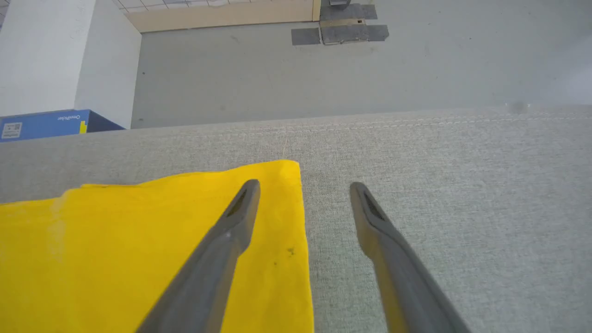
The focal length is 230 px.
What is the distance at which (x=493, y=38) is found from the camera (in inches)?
24.90

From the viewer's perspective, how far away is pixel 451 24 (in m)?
0.640

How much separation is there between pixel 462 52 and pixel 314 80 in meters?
0.422

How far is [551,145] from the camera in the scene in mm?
174

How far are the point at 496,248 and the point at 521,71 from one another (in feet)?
2.482

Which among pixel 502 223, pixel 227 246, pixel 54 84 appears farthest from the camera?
pixel 54 84

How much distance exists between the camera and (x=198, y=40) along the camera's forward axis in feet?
2.105

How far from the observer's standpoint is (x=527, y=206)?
15.8 centimetres

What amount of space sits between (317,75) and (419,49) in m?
0.293

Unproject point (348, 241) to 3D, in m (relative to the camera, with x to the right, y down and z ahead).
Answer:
(0.035, 0.051, 0.153)

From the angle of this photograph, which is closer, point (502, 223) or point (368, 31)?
point (502, 223)

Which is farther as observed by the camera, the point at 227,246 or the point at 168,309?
the point at 227,246

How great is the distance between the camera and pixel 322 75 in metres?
0.602

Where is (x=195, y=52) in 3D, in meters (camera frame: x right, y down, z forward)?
(-0.275, -0.310, 0.622)

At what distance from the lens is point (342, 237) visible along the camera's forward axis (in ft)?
0.504

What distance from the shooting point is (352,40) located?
0.631m

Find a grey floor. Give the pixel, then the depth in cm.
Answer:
(324,69), 60.3 cm

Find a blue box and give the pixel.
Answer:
(46,122)

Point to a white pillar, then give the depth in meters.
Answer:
[60, 56], 0.442 meters

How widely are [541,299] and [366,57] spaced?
0.607 m
